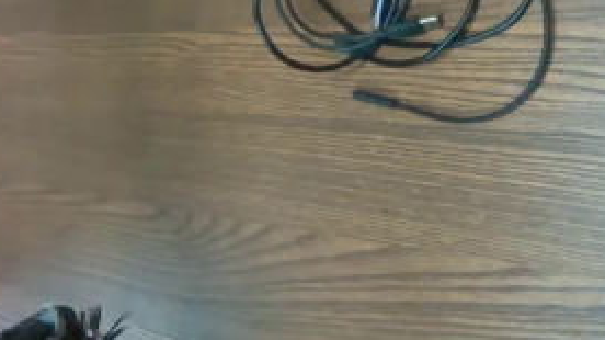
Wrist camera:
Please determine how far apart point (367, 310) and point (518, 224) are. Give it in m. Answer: 0.146 m or so.
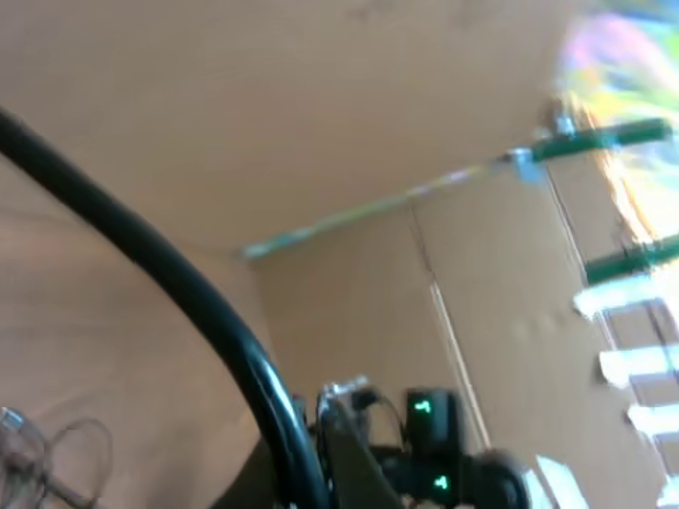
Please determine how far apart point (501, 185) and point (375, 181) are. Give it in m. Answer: 0.307 m or so.
